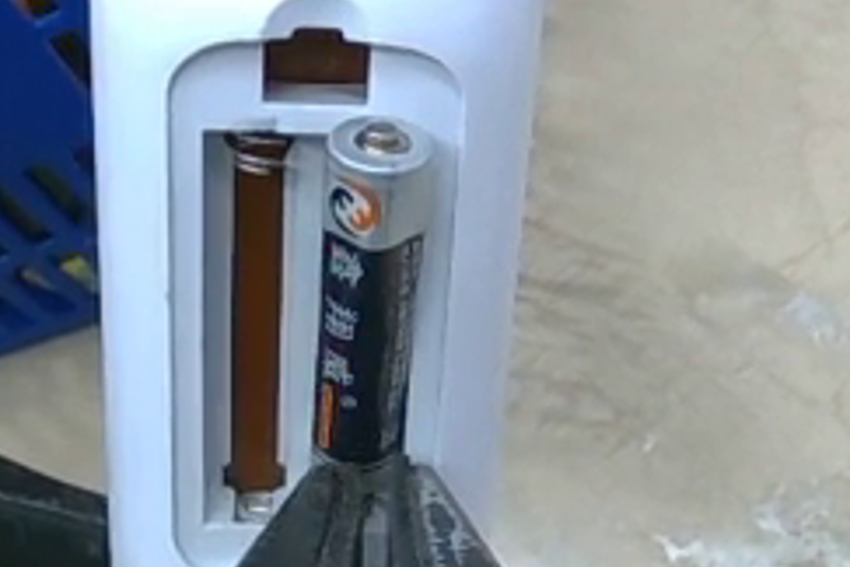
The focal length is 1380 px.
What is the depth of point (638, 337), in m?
0.40
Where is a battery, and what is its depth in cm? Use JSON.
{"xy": [379, 183], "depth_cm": 13.1}
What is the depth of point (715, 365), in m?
0.39
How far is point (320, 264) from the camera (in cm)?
14.2
